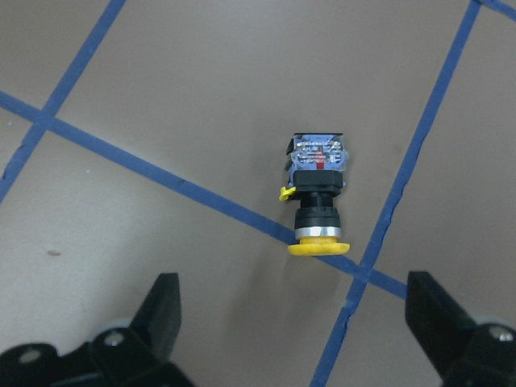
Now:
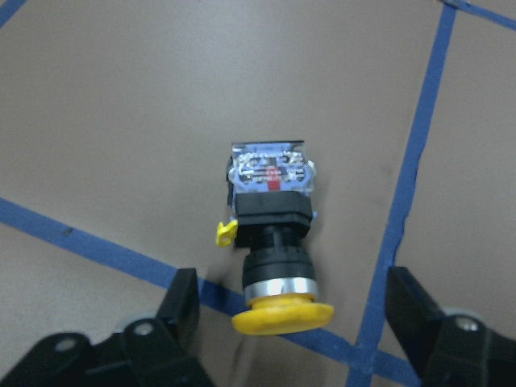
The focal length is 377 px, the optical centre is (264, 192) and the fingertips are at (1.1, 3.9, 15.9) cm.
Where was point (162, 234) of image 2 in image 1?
[241, 186]
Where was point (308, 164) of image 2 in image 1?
[344, 151]
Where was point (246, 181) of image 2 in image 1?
[302, 161]
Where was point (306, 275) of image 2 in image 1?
[335, 225]
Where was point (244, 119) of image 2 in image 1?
[299, 102]
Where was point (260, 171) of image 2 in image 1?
[311, 155]
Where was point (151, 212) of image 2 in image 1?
[234, 170]
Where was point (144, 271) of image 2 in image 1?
[230, 210]
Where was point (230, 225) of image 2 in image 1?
[290, 190]
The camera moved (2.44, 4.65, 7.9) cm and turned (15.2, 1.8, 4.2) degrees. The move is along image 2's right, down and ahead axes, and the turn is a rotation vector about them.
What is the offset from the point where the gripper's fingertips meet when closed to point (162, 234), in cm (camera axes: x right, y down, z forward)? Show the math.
In image 1: (241, 186)
Lens distortion: small
Corrected for the turn = (241, 186) rotated by (-15.2, -1.8, -4.2) degrees = (231, 290)
Parallax in x = 231 - 162 = 69 px
Pixels from centre = 231 - 264 = -33 px
Depth = (focal length · move right - pixels from centre · move ahead) / parallax = (377 · 2.44 - (-33) · 7.9) / 69 = (919.88 - (-260.7)) / 69 = 1180.58 / 69 = 17.1 cm
Right of the camera = (x - centre x) · depth / focal length = (162 - 264) · 17.1 / 377 = -4.6 cm
Down from the camera = (y - centre y) · depth / focal length = (234 - 192) · 17.1 / 377 = 1.9 cm
Offset = (right, down, depth) - fingertips = (-4.6, 1.9, 17.1) - (1.1, 3.9, 15.9) = (-5.7, -2.0, 1.2) cm
Would the fingertips close on that exact spot? no
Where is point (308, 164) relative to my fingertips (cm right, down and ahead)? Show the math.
In image 1: (344, 151)
Lens distortion: small
Corrected for the turn = (344, 151) rotated by (-15.2, -1.8, -4.2) degrees = (332, 246)
Parallax in y = 246 - 164 = 82 px
Pixels from centre = 246 - 192 = 54 px
Depth = (focal length · move down - pixels from centre · move ahead) / parallax = (377 · 4.65 - 54 · 7.9) / 82 = (1753.05 - 426.6) / 82 = 1326.45 / 82 = 16.2 cm
Right of the camera = (x - centre x) · depth / focal length = (308 - 264) · 16.2 / 377 = 1.9 cm
Down from the camera = (y - centre y) · depth / focal length = (164 - 192) · 16.2 / 377 = -1.2 cm
Offset = (right, down, depth) - fingertips = (1.9, -1.2, 16.2) - (1.1, 3.9, 15.9) = (0.8, -5.1, 0.3) cm
Would the fingertips close on that exact spot? no
